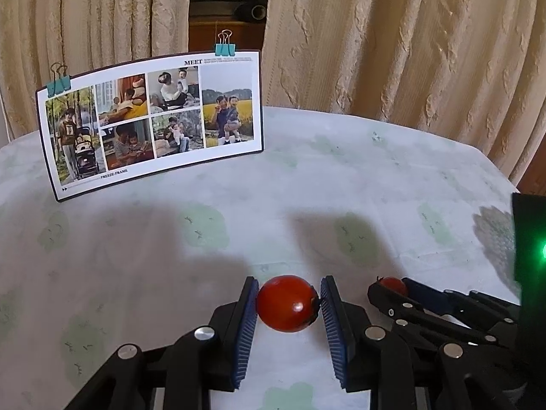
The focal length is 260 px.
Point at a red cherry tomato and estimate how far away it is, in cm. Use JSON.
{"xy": [288, 303], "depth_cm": 10.6}
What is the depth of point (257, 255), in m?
0.229
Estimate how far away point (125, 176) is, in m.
0.271
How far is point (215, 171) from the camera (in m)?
0.310
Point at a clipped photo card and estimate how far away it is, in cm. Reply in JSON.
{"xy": [126, 121], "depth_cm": 24.6}
